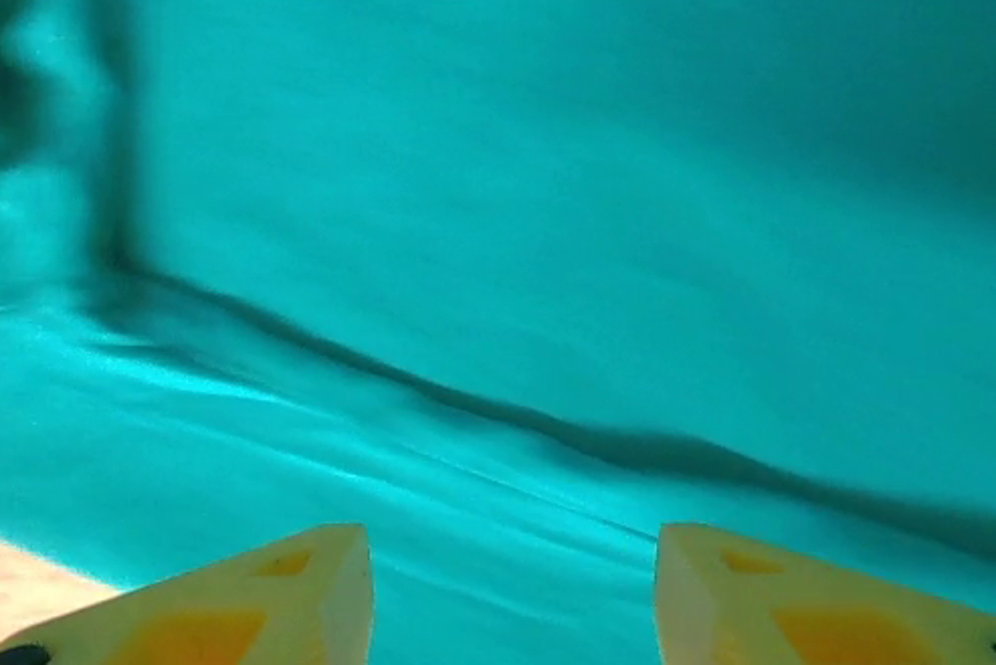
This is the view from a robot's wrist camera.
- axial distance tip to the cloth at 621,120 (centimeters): 10.3
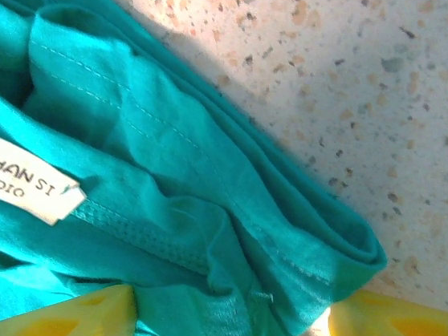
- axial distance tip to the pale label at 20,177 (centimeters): 1.1
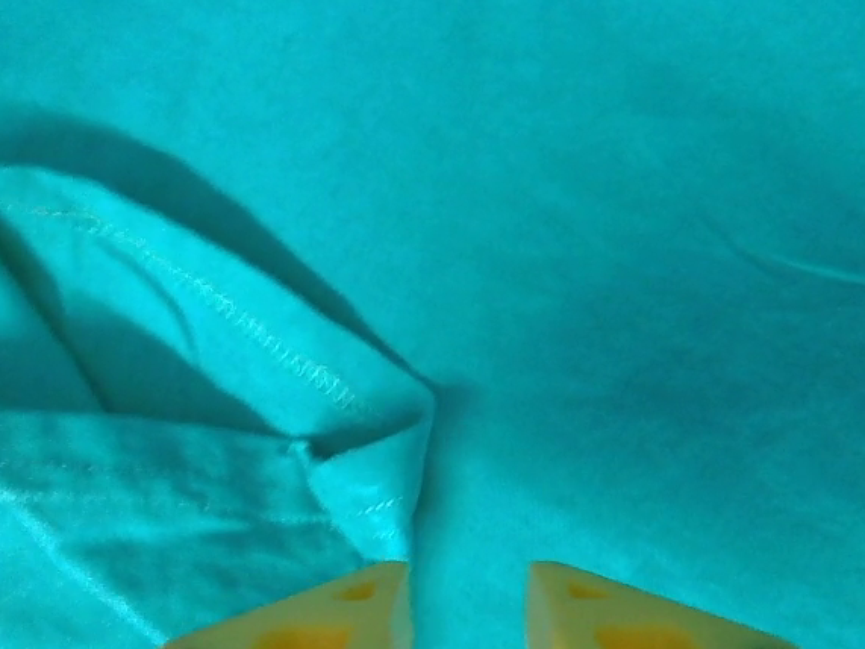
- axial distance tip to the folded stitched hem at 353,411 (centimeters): 5.1
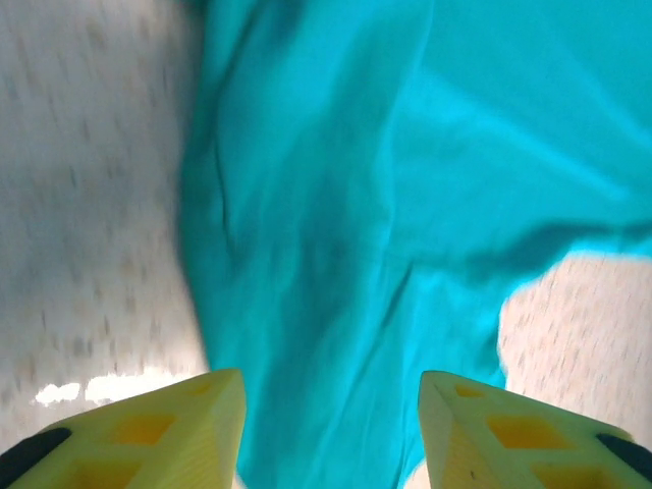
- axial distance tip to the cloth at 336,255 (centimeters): 7.4
